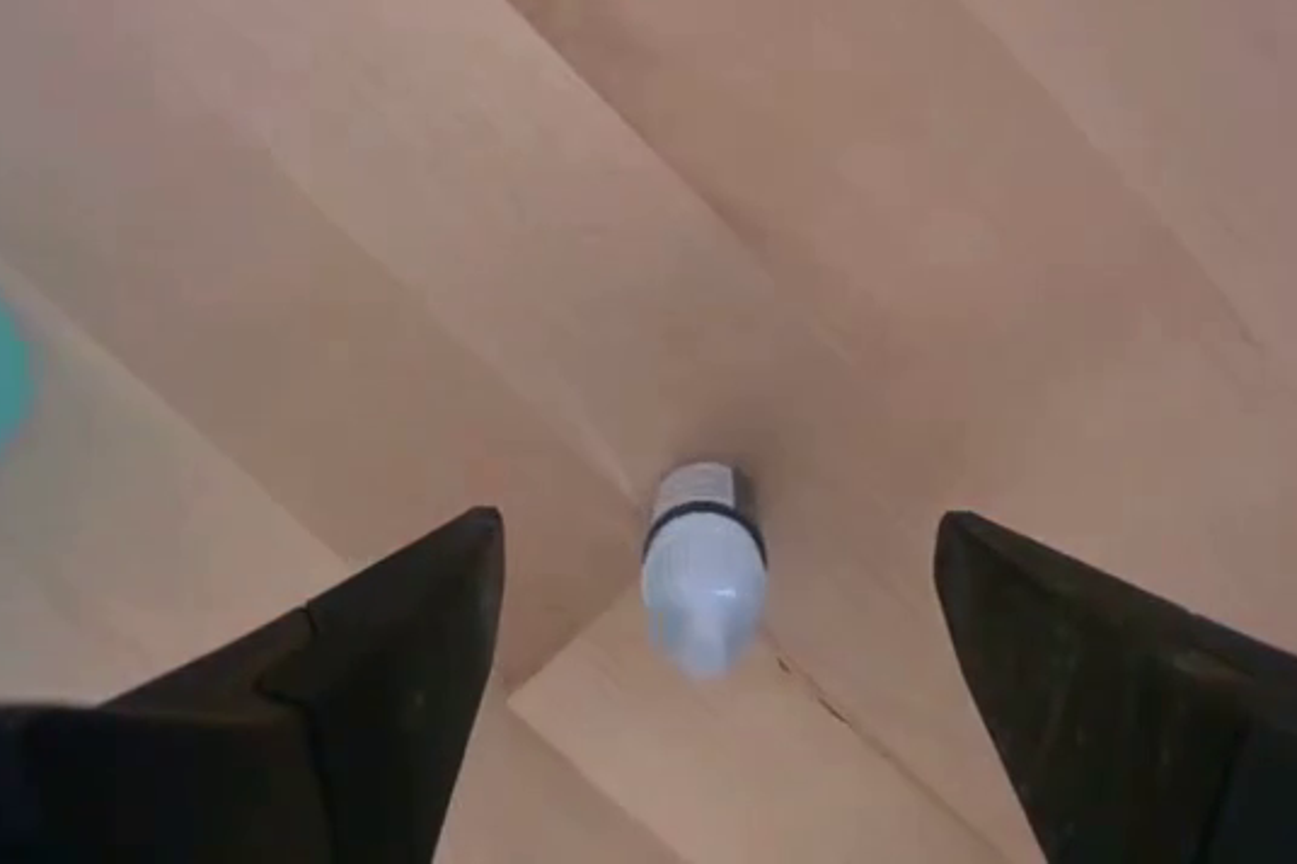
(1) For this image, determine the depth of the bottle.
1. 450 mm 2. 897 mm 3. 113 mm 4. 226 mm
Solution: 3.
(2) How much jaw opening does the bottle require?
Solution: 18 mm
